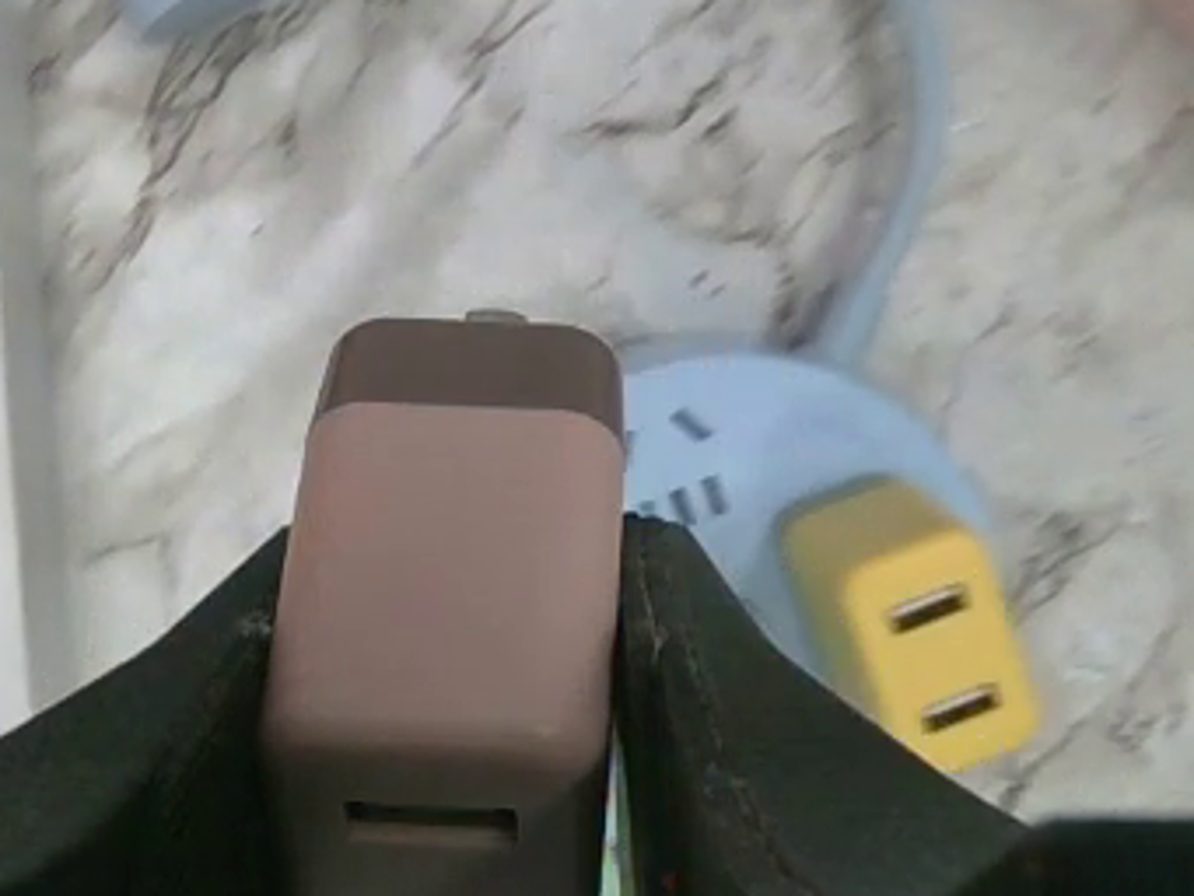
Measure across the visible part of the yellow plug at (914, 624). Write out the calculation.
Physical size ~ 2.9 cm
Endpoints: (829, 655), (1001, 594)
Apparent size = sqrt((1001 - 829)**2 + (655 - 594)**2) = 182 px
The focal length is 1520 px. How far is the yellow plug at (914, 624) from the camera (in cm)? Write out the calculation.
Distance from the camera = focal length * physical size / apparent size = 1520 * 2.9 / 182 = 24.2 cm
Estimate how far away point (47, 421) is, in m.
0.293
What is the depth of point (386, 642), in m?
0.110
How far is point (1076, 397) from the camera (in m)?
0.319
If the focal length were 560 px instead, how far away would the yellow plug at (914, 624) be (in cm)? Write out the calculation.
Distance from the camera = focal length * physical size / apparent size = 560 * 2.9 / 182 = 8.9 cm
